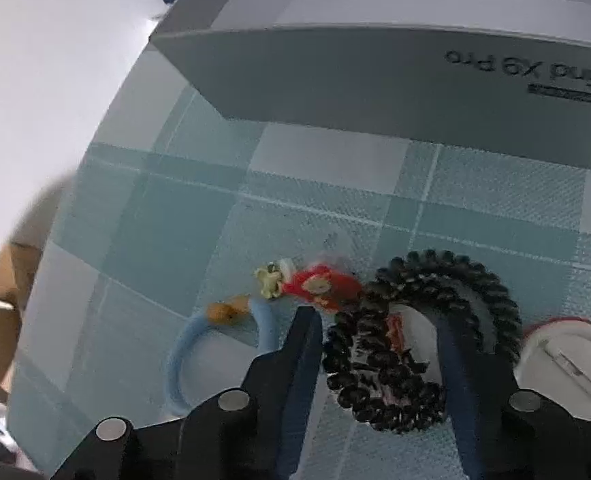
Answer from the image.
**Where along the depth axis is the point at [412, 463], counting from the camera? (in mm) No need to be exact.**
120 mm.

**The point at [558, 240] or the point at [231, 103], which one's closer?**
The point at [558, 240].

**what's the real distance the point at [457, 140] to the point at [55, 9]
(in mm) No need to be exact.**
909 mm.

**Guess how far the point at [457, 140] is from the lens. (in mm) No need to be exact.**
143 mm.

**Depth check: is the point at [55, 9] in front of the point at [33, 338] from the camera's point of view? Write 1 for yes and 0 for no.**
0

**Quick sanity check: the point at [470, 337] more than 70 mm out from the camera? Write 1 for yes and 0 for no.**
1

